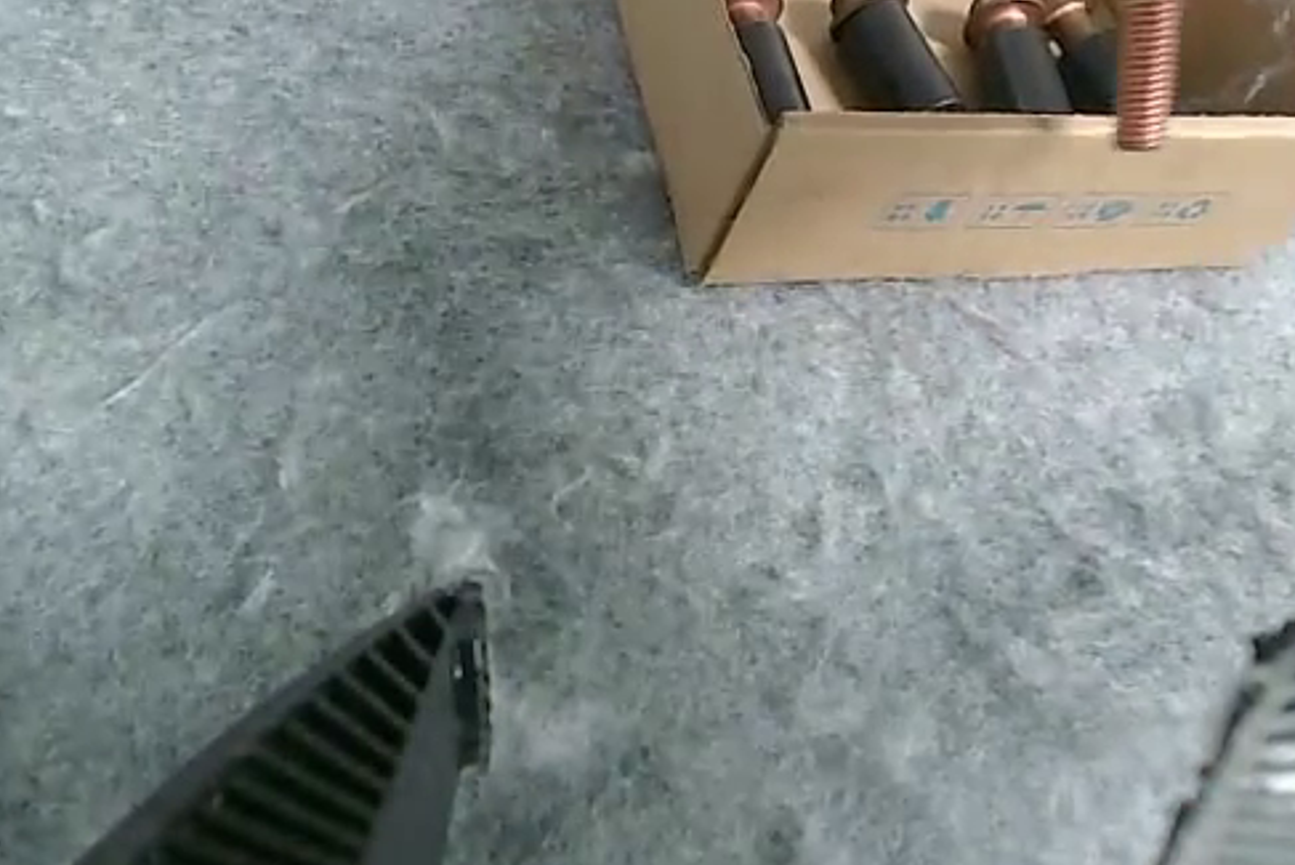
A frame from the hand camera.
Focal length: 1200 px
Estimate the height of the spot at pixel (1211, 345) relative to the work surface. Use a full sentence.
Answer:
Relative to the work surface, the height of the spot at pixel (1211, 345) is 0.0 cm.
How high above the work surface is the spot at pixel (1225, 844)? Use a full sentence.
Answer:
The spot at pixel (1225, 844) is 12.8 cm above the work surface.
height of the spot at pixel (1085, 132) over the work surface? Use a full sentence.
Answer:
Measured up from the work surface, the spot at pixel (1085, 132) is at 5.2 cm.
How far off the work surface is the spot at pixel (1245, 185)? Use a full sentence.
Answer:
Relative to the work surface, the height of the spot at pixel (1245, 185) is 3.6 cm.
